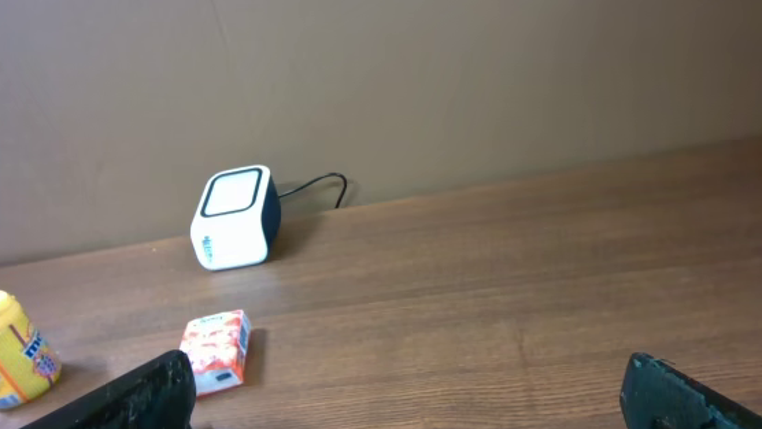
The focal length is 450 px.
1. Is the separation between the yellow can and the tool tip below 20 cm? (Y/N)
N
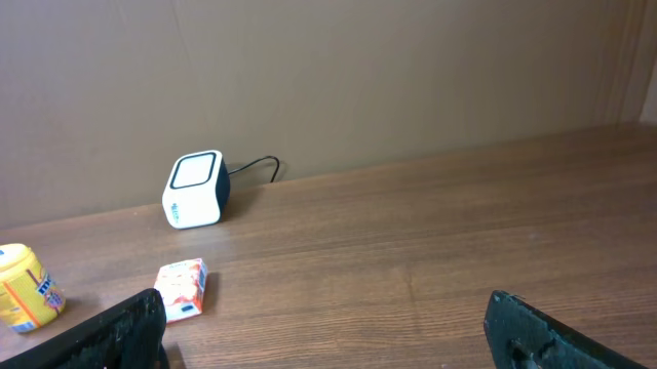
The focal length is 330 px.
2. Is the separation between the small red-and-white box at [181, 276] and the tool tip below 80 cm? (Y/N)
Y
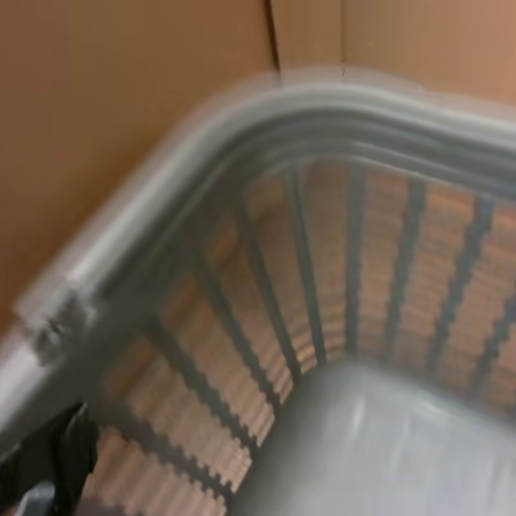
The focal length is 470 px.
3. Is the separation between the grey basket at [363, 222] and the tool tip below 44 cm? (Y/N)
Y
